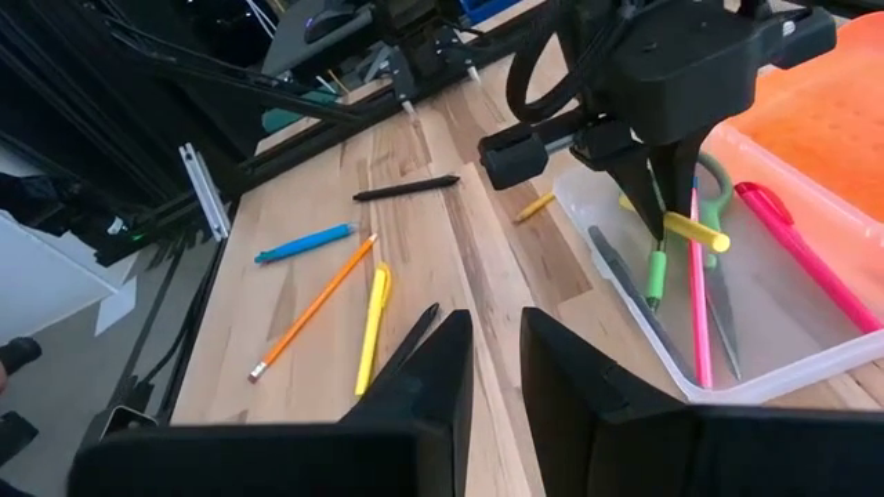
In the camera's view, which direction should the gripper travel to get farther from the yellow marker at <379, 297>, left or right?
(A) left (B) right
B
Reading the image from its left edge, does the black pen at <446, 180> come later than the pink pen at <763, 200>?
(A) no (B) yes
A
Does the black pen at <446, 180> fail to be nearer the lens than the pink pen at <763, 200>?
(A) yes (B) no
A
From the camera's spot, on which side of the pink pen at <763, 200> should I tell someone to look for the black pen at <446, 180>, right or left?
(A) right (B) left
B
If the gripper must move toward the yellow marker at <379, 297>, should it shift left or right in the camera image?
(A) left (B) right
A
